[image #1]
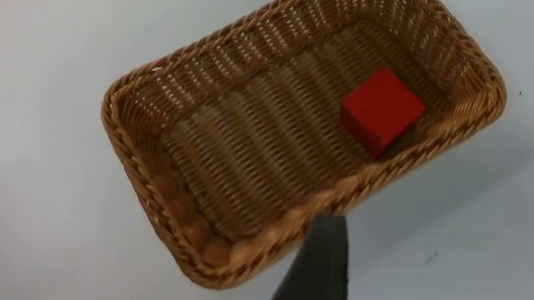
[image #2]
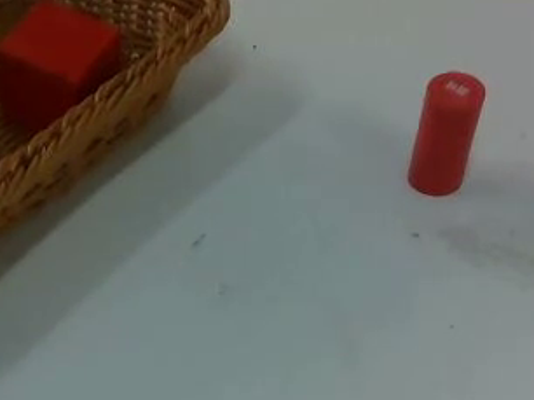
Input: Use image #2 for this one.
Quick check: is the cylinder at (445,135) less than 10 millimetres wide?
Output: nope
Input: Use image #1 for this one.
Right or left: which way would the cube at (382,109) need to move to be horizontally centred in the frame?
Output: left
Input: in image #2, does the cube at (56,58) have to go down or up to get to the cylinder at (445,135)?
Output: down
